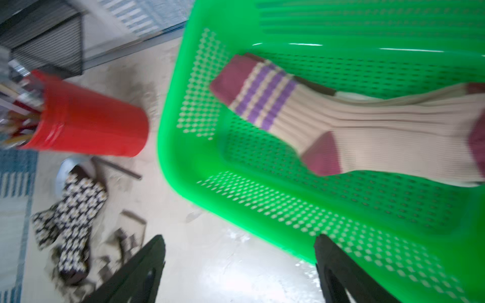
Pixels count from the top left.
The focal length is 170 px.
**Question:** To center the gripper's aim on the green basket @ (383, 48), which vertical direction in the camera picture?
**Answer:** To line up on the green basket, the camera view shows the gripper should go up.

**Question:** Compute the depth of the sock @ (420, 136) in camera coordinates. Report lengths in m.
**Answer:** The sock @ (420, 136) lies at roughly 0.179 meters from the camera.

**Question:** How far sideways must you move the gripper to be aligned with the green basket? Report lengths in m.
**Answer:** The left/right displacement of the green basket relative to the tool tip is 0.185 meters to the right.

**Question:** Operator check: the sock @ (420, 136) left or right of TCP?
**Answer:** From the hand's current position, the sock @ (420, 136) is to the right.

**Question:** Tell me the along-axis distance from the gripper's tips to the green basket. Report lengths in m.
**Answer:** Along where the gripper points, the separation between its tips and the green basket is 0.192 meters.

